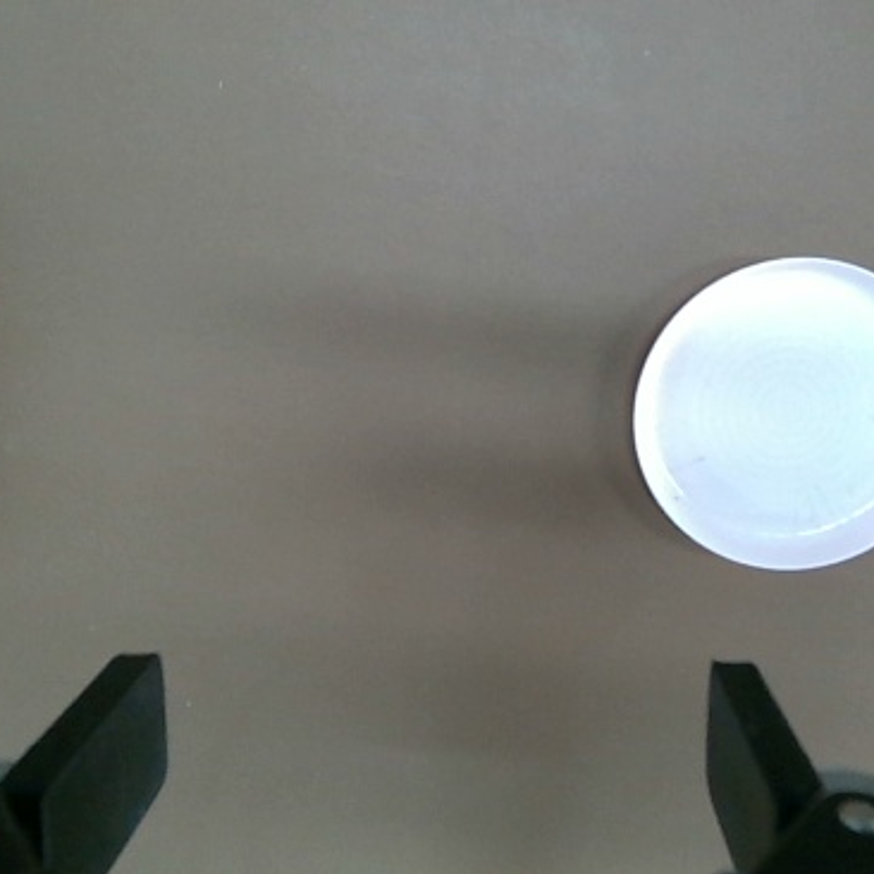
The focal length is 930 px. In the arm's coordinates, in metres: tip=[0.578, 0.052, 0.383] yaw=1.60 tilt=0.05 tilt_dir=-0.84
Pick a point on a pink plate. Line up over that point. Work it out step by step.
Pink plate: pixel (798, 411)
Spot straight below the gripper: (510, 349)
Offset right in the image ≈ 0.170 m
Offset up in the image ≈ -0.038 m
Image right, in the arm's axes = (cos(yaw), sin(yaw)) = (cos(1.60), sin(1.60)) = (-0.029, 1.000)
Image up, in the arm's axes = (-sin(yaw), cos(yaw)) = (-1.000, -0.029)
Move = offset right × image right + offset up × image up = 0.170 × (-0.029, 1.000) + (-0.038) × (-1.000, -0.029) = (0.033, 0.171) m
New position = tip + move = (0.578, 0.052) + (0.033, 0.171) = (0.611, 0.223) m
Distance to move = √(0.033² + 0.171²) = 0.174 m
Lined up before the move (within 0.02 m)? 0.174 ≥ 0.02, so no
